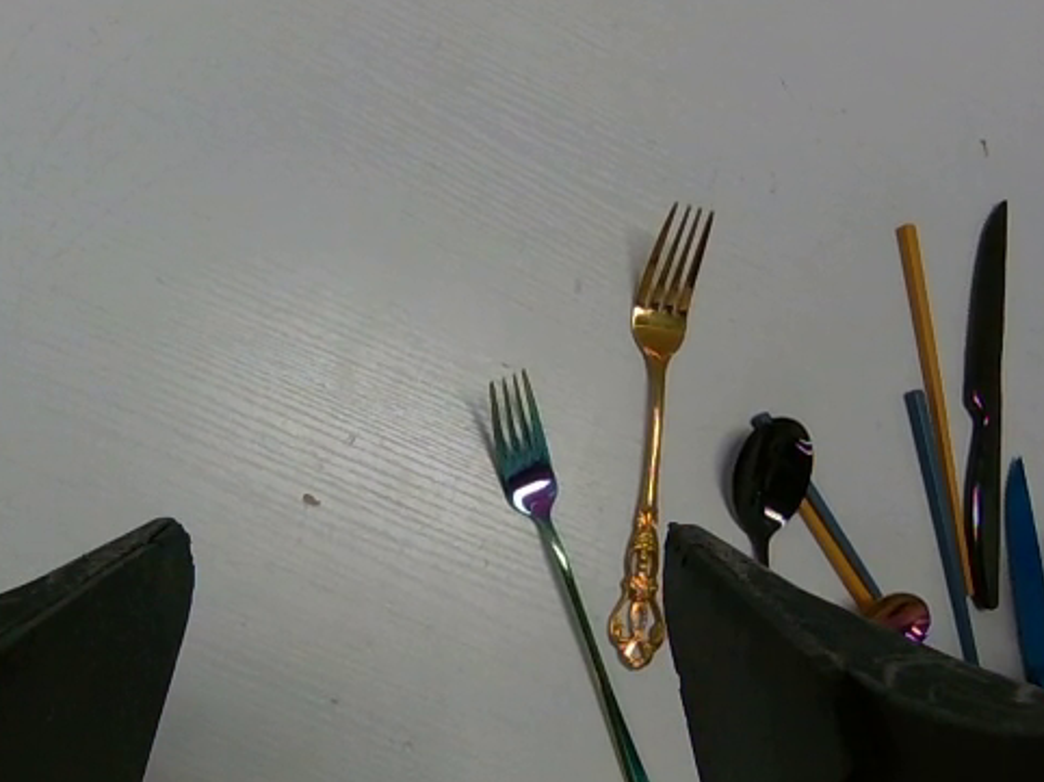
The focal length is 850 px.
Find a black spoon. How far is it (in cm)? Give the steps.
Location: (770, 479)
Edge pixels: (744, 529), (797, 422)
Size in the image = √((797 - 744)² + (529 - 422)²) = 119 px
Real size ≈ 5.2 cm
Depth = focal length × real size / size in the image = 850 × 5.2 / 119 = 37.1 cm
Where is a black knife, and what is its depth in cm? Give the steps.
Location: (982, 395)
Edge pixels: (979, 607), (987, 222)
Size in the image = √((987 - 979)² + (607 - 222)²) = 385 px
Real size ≈ 20.2 cm
Depth = focal length × real size / size in the image = 850 × 20.2 / 385 = 44.6 cm
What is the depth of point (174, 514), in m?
0.326
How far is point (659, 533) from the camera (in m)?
0.374
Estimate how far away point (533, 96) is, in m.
0.389
